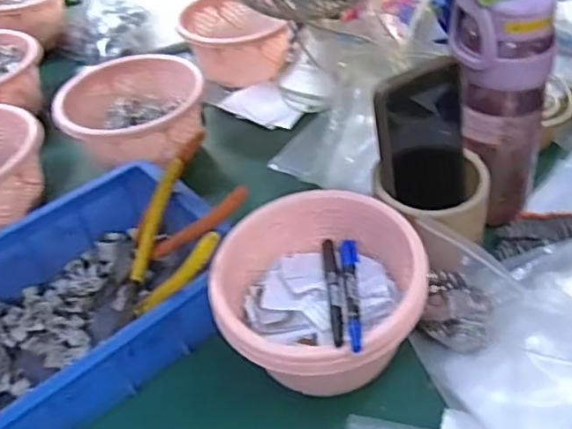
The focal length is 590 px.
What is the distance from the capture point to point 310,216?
0.495 m

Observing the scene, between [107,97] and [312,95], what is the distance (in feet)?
0.786

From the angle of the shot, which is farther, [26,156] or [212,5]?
[212,5]

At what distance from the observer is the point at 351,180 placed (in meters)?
0.601

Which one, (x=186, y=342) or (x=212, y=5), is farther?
(x=212, y=5)

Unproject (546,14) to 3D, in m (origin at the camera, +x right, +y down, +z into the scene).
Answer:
(0.194, -0.148, 0.407)

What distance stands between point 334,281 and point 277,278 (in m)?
0.057

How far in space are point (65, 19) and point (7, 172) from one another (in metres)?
0.400

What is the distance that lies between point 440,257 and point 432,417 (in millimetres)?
122

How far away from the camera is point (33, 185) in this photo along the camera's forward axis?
0.624m

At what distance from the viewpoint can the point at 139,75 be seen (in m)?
0.706

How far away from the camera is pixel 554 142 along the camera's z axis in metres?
0.643

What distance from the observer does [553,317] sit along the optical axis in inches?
17.75

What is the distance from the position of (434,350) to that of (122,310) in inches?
10.15

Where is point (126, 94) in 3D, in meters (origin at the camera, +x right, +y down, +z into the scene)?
(-0.179, -0.142, 0.714)

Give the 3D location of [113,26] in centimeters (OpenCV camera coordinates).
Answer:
(-23.3, -26.3, 84.7)

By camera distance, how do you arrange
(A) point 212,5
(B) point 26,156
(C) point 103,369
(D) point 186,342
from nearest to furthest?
1. (C) point 103,369
2. (D) point 186,342
3. (B) point 26,156
4. (A) point 212,5

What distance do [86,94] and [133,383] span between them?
1.166ft

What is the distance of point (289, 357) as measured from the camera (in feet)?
1.293

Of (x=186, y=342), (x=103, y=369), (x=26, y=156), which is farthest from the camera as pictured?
(x=26, y=156)

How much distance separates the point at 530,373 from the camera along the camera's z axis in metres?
0.425

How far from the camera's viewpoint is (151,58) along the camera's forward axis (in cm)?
69.3
